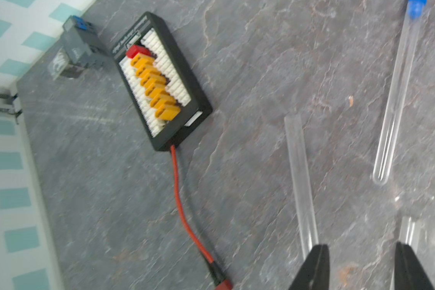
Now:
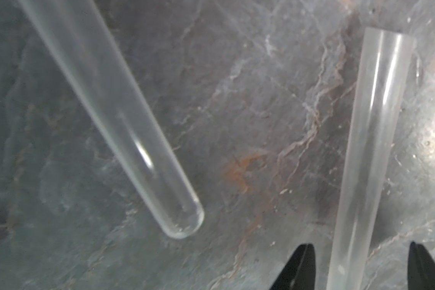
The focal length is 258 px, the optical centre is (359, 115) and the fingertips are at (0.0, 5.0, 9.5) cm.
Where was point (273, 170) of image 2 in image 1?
[359, 276]
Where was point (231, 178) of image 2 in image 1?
[340, 277]
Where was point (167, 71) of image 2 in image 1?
[326, 223]
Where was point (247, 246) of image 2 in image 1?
out of view
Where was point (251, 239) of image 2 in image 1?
out of view
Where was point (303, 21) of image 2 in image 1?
[380, 210]
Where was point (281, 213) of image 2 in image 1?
out of view
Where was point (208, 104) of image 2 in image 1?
[338, 239]
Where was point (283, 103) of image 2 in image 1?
[368, 243]
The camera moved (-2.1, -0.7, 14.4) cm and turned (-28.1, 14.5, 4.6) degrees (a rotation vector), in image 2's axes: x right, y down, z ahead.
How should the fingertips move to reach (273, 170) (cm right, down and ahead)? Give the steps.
Same point in image 1: (359, 276)
Lens distortion: small, but non-square pixels can throw off triangulation
Depth ≈ 10.0 cm
Right of the camera = (x - centre x) × depth / focal length = (273 - 359) × 10.0 / 258 = -3.3 cm
Down from the camera = (y - centre y) × depth / focal length = (170 - 115) × 10.0 / 258 = 2.1 cm
From the fingertips = (right, down, depth) - fingertips = (-3.3, 2.1, 10.0) - (0.0, 5.0, 9.5) = (-3.3, -2.9, 0.5) cm
Between the fingers? no
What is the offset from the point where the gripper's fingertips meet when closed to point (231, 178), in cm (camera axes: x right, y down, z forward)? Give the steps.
Same point in image 1: (340, 277)
Lens distortion: small, but non-square pixels can throw off triangulation
Depth ≈ 10.1 cm
Right of the camera ≈ -5.0 cm
Down from the camera ≈ 2.3 cm
From the fingertips = (right, down, depth) - fingertips = (-5.0, 2.3, 10.1) - (0.0, 5.0, 9.5) = (-5.0, -2.7, 0.6) cm
Between the fingers? no
